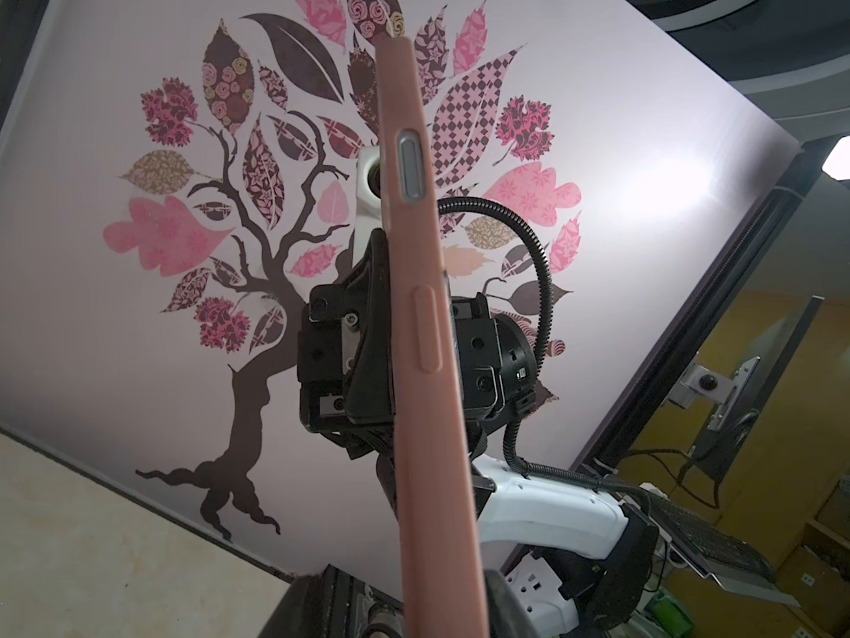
my fingertips and the pink phone case near (x=437, y=467): how far apart?
A: 22 millimetres B: 40 millimetres
-> B
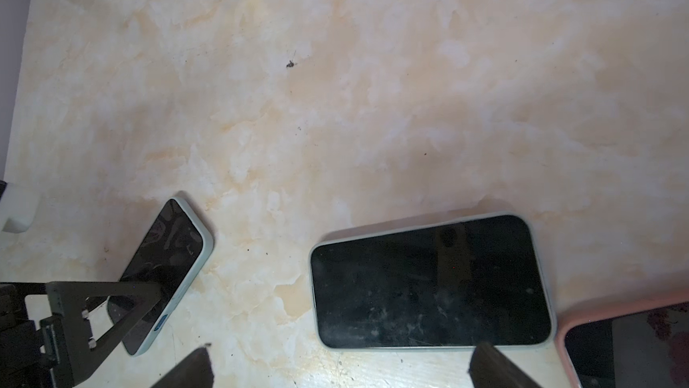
my fingertips and the pink case near (x=574, y=318): how far apart?
A: 76 millimetres B: 141 millimetres C: 41 millimetres
-> B
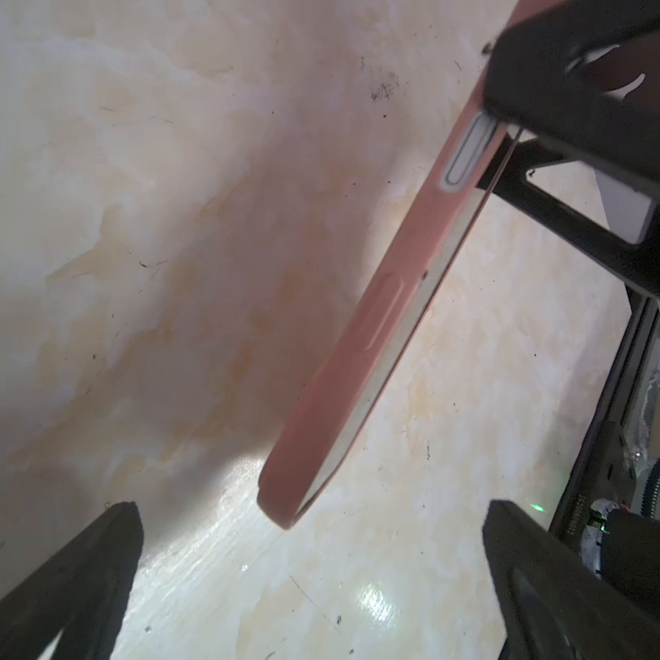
my fingertips and the pink phone case near (x=428, y=237): how far apart?
A: 50 millimetres B: 74 millimetres
-> B
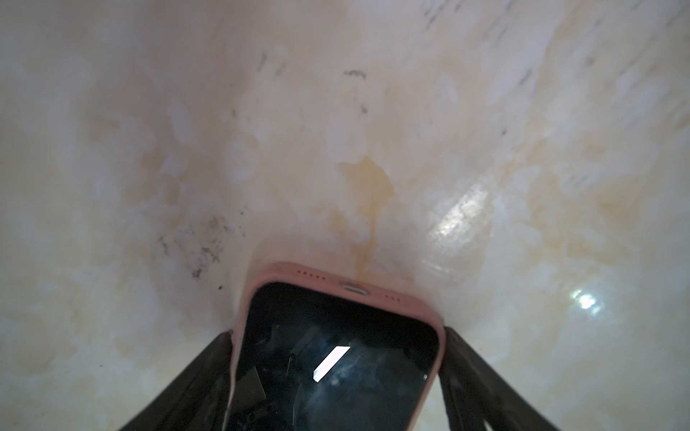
my fingertips and the pink phone case near (x=295, y=274): how far apart?
A: 33 millimetres B: 68 millimetres
-> A
